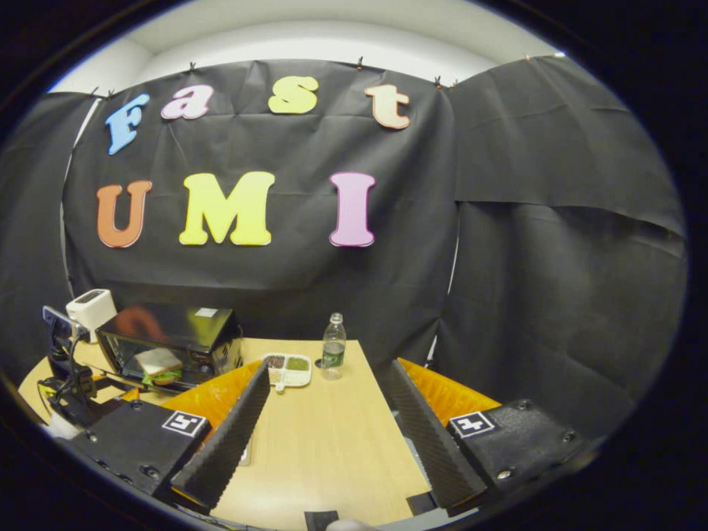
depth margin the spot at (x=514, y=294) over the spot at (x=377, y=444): 11 in
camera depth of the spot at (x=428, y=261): 37 in
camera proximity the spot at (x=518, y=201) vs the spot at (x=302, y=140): The spot at (x=518, y=201)
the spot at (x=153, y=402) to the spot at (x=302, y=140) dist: 41 in
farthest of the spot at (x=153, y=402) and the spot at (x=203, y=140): The spot at (x=203, y=140)
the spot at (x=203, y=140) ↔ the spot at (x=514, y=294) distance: 50 in
